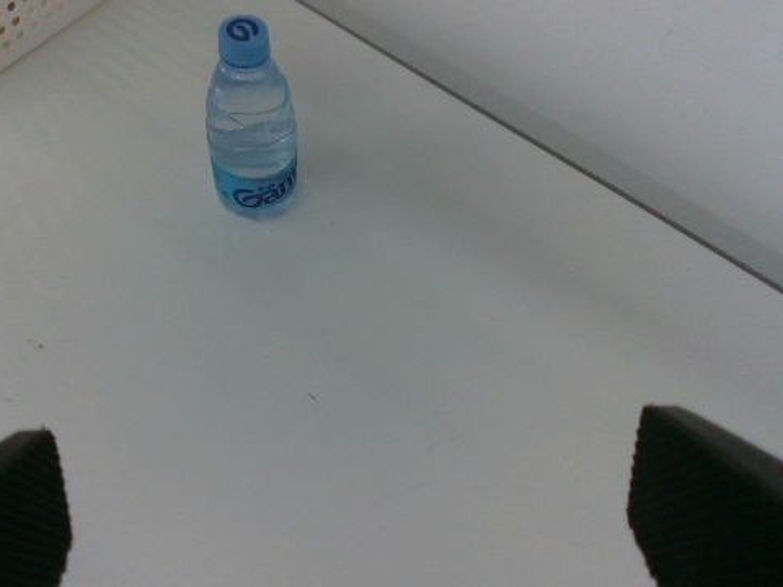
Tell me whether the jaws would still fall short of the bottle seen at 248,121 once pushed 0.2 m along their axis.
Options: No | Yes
Yes
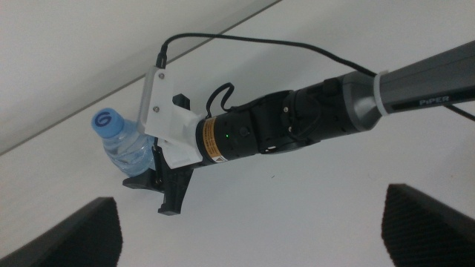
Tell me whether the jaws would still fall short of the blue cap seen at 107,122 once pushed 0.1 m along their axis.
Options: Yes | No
Yes
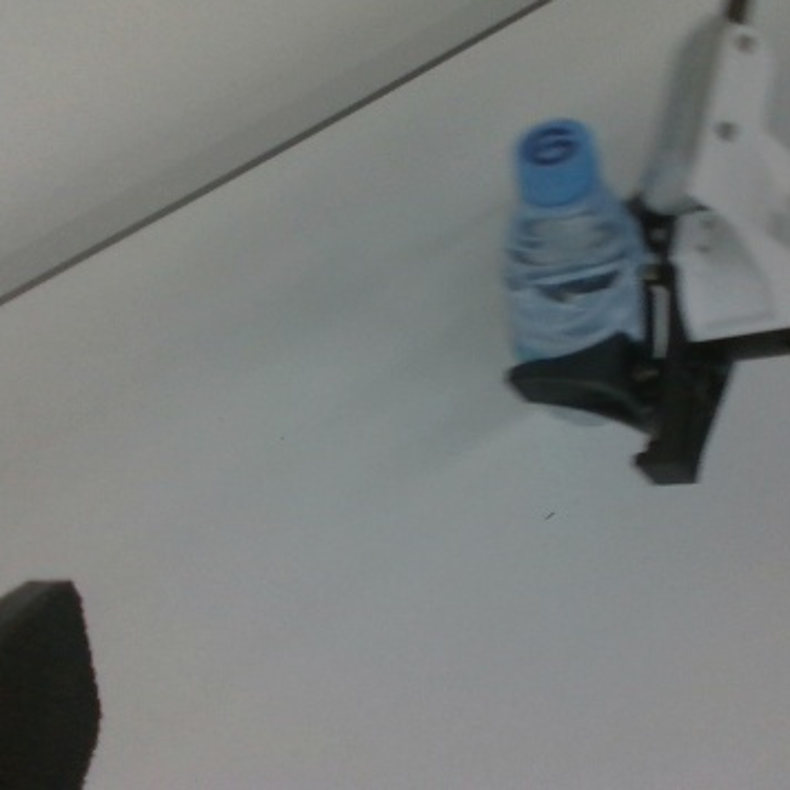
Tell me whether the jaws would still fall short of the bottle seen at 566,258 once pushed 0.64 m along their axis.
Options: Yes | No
No
